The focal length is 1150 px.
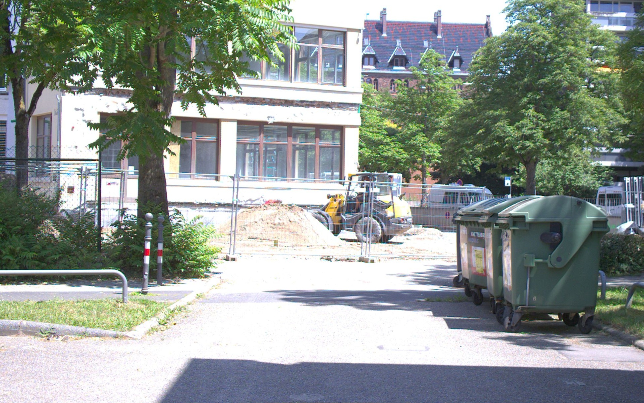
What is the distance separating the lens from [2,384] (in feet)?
27.2

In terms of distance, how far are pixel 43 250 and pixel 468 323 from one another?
7269 millimetres

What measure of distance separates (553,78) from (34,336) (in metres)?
52.8

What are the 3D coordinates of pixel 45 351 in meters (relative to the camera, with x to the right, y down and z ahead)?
(-2.41, 1.34, 10.08)

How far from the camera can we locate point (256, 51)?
15.8 metres

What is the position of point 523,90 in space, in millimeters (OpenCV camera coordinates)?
(10679, -5583, 60238)

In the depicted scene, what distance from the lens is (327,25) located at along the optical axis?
1946 inches

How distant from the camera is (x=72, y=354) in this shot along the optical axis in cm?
997

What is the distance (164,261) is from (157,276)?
1.25 meters

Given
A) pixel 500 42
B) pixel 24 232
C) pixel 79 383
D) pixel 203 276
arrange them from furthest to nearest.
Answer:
pixel 500 42, pixel 203 276, pixel 24 232, pixel 79 383

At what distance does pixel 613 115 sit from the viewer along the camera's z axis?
5963 centimetres

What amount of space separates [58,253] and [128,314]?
18.3 ft

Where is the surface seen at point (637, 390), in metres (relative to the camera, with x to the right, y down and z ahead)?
(2.43, 1.47, 8.80)

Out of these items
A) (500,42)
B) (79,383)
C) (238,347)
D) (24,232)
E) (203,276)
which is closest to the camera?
(79,383)

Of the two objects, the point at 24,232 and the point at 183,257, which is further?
the point at 183,257

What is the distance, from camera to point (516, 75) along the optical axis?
59.3 m

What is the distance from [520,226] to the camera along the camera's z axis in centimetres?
1202

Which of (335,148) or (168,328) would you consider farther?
(335,148)

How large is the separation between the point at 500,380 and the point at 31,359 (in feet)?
12.5

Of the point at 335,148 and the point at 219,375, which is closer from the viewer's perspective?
the point at 219,375

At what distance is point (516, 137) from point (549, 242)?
49303 millimetres

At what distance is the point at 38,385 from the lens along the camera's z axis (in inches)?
331

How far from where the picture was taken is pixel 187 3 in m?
16.4
